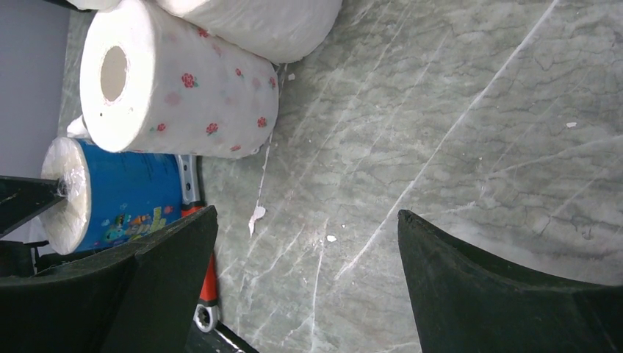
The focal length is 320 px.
- By the rule that equal-sized things look smaller with distance, which of two equal-sized objects at these positions would seem largest, the white roll near 278,29 or the red-handled wrench near 206,312?
- The white roll.
- Using the usual image convention with the origin at the top-left corner, which has a smaller row index: the red-handled wrench near 206,312 or the white roll near 278,29?
- The white roll.
